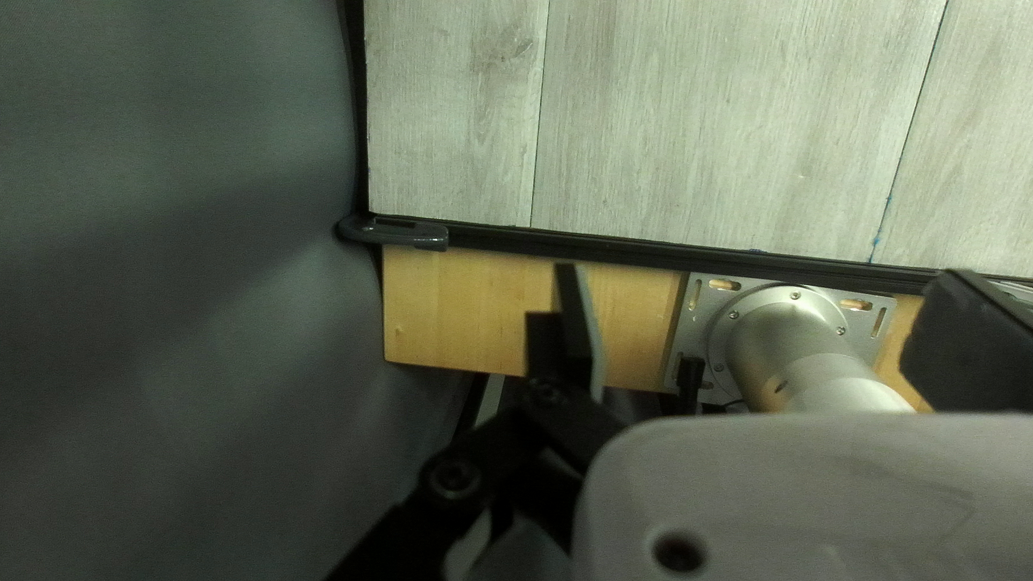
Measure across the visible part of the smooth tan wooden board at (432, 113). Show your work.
Real span ≈ 15.4 cm
Endpoints: (368, 113), (538, 113)
Span in the image = 538 − 368 = 170 px
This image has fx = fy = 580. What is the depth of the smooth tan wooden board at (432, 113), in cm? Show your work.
Distance from the camera = focal length × real span / span in the image = 580 × 15.4 / 170 = 52.5 cm
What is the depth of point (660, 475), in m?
0.074
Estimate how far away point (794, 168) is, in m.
0.499
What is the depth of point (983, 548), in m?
0.064
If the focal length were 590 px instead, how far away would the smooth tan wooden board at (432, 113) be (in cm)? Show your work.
Distance from the camera = focal length × real span / span in the image = 590 × 15.4 / 170 = 53.4 cm
